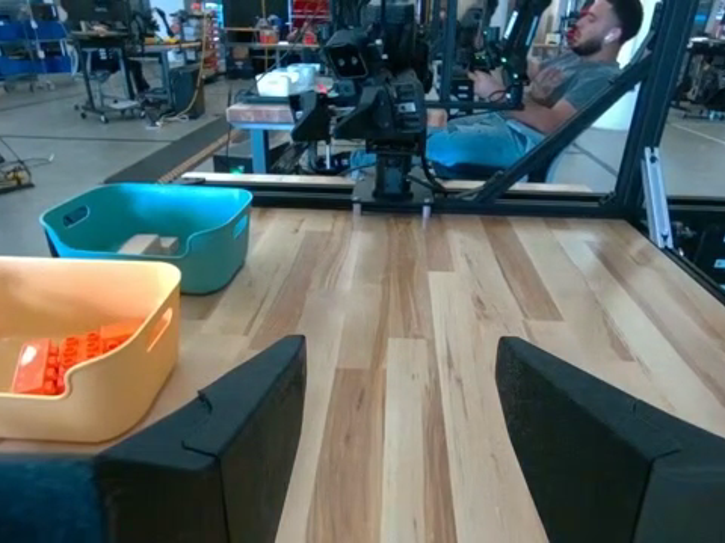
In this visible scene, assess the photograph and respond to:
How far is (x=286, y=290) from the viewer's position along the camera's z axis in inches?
21.27

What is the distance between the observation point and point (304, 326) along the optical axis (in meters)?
0.478

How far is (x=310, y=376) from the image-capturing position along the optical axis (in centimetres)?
40.9

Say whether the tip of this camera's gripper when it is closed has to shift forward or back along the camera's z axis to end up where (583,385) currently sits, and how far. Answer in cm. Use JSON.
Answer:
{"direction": "back", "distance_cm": 2.9}

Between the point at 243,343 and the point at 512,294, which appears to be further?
the point at 512,294

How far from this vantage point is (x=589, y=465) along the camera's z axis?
7.1 cm

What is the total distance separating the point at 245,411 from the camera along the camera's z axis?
7.0 centimetres

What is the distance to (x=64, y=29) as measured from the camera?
434.2 cm

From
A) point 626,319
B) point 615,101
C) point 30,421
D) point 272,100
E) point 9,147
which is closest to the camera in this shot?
point 30,421

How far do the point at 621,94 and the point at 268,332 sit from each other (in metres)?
0.580

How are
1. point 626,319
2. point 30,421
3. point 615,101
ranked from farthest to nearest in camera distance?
point 615,101 > point 626,319 > point 30,421

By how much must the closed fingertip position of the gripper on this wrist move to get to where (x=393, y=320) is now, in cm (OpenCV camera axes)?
(2.0, 2.9, 37.9)

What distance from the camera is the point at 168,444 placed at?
0.199 ft

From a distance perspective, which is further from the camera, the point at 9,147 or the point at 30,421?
the point at 9,147

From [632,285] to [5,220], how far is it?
310.4 cm

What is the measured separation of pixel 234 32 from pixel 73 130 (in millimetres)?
1773

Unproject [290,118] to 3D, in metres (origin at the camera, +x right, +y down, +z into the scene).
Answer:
(-0.260, -0.555, 1.777)

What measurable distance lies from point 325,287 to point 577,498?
48.0 centimetres

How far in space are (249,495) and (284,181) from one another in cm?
81.4

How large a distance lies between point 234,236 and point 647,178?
0.575m

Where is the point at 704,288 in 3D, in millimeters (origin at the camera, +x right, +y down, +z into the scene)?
(392, 20, 553)

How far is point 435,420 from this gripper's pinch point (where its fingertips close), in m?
0.275

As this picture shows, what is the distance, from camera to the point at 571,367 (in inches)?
3.46

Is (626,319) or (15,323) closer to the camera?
(15,323)

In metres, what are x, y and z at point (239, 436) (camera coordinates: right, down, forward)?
(-0.016, 0.022, 0.064)

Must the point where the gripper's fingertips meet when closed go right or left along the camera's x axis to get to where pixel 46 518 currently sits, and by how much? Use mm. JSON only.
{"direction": "left", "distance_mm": 34}

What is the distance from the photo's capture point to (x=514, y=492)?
30.7cm
